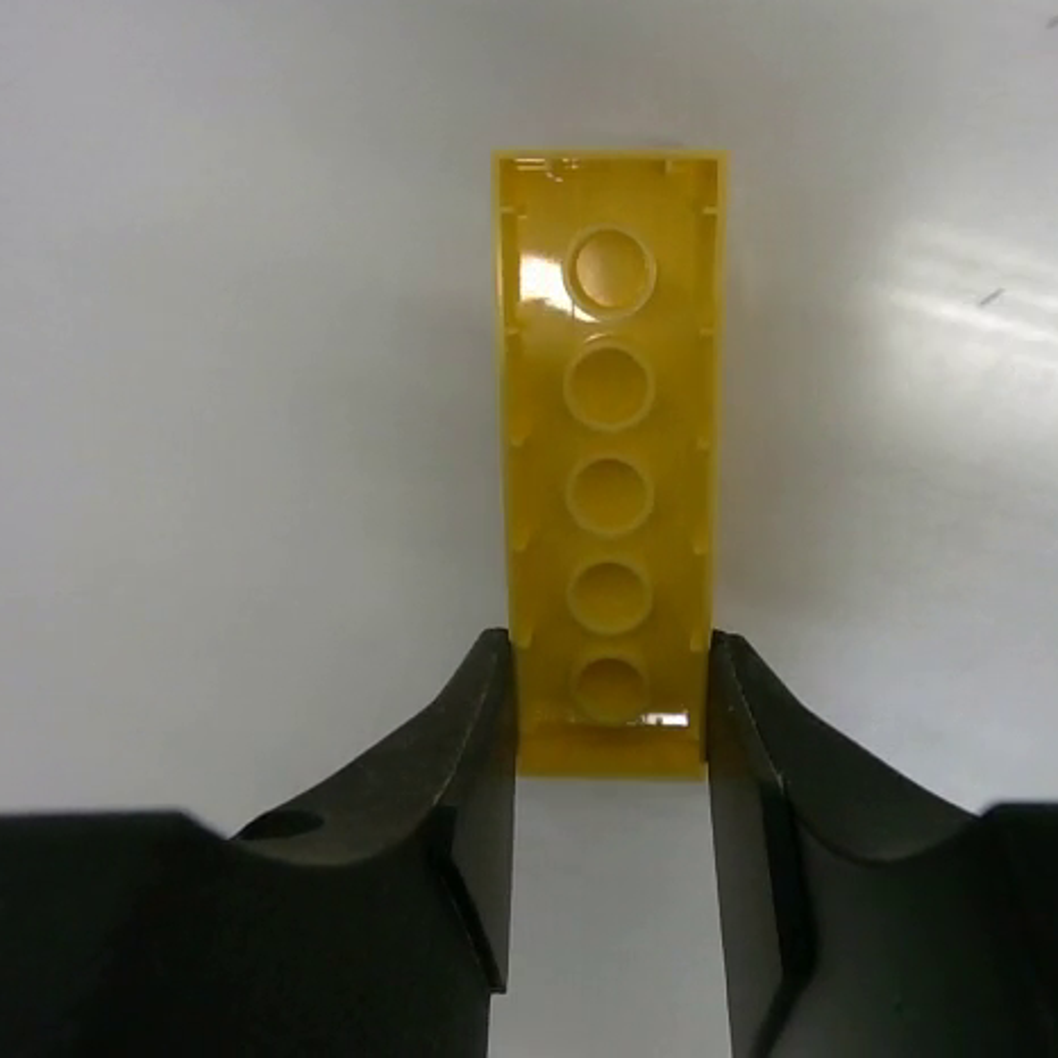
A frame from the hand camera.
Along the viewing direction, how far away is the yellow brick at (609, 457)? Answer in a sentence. I'd estimate 0.127 m.
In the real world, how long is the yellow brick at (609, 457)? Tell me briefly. Probably 0.092 m.
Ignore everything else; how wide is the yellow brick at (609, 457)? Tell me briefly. 0.031 m, roughly.
